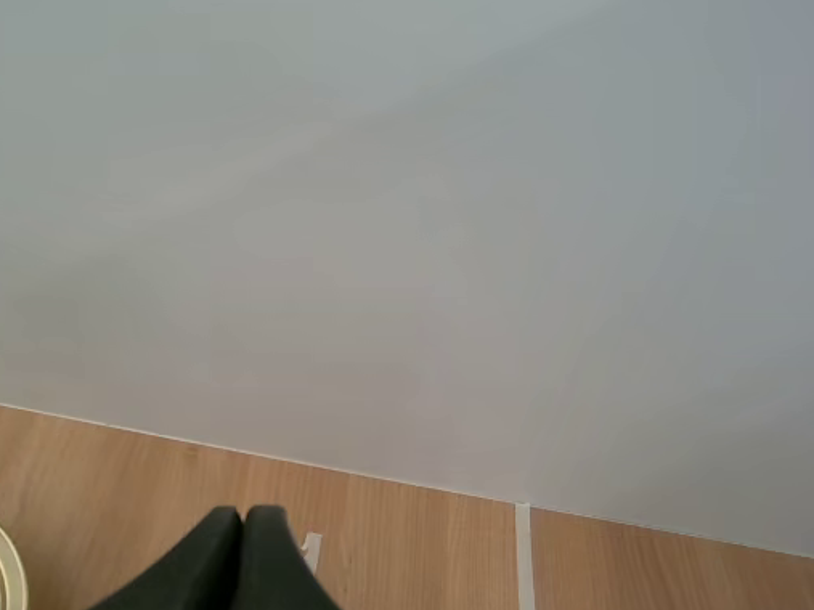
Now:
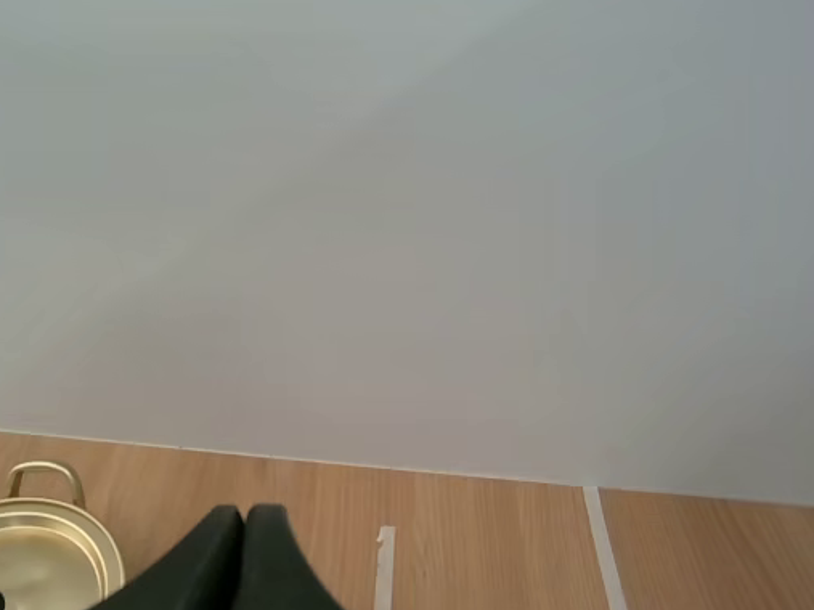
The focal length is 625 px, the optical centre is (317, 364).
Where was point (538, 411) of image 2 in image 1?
[481, 438]
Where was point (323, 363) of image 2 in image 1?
[261, 369]
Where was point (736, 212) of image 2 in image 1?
[718, 288]
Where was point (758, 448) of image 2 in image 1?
[691, 493]
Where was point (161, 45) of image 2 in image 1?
[79, 19]
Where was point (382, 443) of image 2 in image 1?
[319, 446]
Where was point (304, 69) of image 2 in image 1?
[255, 72]
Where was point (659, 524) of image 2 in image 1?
[582, 551]
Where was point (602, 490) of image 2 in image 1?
[534, 510]
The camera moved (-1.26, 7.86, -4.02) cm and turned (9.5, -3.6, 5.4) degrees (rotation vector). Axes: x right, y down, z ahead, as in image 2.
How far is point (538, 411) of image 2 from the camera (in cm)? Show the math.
In image 1: (481, 438)
Lens distortion: small
Without the rotation = (481, 438) rotated by (-9.5, 3.6, -5.4) degrees = (542, 530)
Parallax in y = 530 - 411 = 119 px
Pixels from centre = 530 - 364 = 166 px
Depth = (focal length * move down - pixels from centre * move ahead) / parallax = (625 * 7.86 - 166 * (-4.02)) / 119 = (4912.5 - (-667.32)) / 119 = 5579.82 / 119 = 46.9 cm
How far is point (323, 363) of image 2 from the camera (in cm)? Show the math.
In image 1: (261, 369)
Lens distortion: small
Without the rotation = (261, 369) rotated by (-9.5, 3.6, -5.4) degrees = (306, 477)
Parallax in y = 477 - 363 = 114 px
Pixels from centre = 477 - 364 = 113 px
Depth = (focal length * move down - pixels from centre * move ahead) / parallax = (625 * 7.86 - 113 * (-4.02)) / 114 = (4912.5 - (-454.26)) / 114 = 5366.76 / 114 = 47.1 cm
